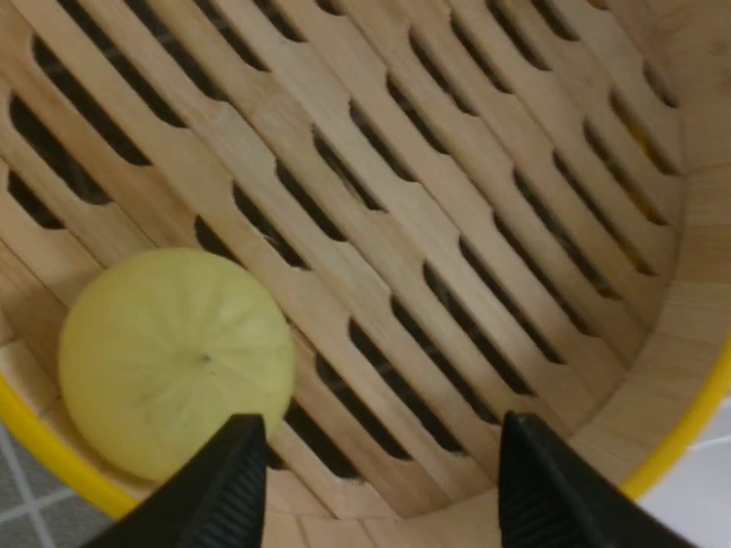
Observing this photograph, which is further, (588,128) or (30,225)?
(588,128)

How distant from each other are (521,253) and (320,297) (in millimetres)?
68

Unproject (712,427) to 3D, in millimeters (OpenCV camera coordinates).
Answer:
(126, 56, 252)

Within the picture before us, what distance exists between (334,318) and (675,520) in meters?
0.15

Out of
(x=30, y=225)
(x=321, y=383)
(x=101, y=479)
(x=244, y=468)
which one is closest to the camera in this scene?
(x=244, y=468)

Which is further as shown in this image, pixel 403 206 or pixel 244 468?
pixel 403 206

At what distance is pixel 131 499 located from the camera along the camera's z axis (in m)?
0.15

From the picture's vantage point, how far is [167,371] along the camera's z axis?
0.508 feet

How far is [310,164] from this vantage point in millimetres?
199

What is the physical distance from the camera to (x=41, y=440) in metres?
0.15

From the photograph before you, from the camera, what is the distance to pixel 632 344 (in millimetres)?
216

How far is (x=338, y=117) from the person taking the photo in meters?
0.20

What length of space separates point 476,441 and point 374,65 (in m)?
0.12

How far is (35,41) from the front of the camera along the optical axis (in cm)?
18.3

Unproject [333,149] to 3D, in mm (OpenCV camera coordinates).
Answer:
(-10, -37, 203)

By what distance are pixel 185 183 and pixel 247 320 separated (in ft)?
0.16

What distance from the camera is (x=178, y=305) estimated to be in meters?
0.16

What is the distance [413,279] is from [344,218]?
0.03 meters

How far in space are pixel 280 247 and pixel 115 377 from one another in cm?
6.3

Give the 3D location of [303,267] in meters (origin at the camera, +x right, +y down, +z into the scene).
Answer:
(-0.018, -0.002, 0.199)

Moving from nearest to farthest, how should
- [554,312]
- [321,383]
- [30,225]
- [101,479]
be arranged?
[101,479] < [30,225] < [321,383] < [554,312]

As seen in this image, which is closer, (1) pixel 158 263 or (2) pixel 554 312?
(1) pixel 158 263

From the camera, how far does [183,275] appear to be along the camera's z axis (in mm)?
163
